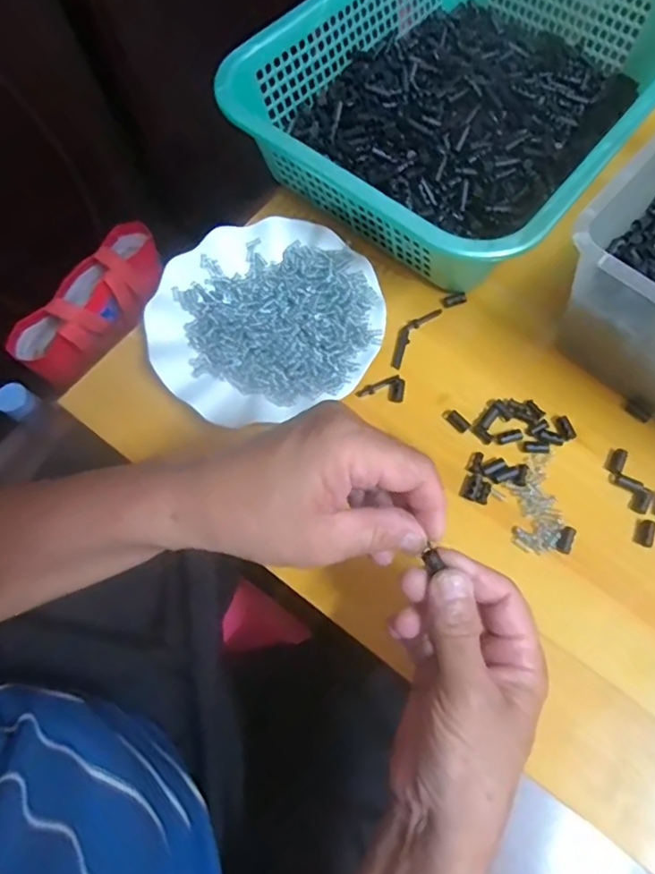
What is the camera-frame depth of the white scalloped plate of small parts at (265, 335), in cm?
46.5
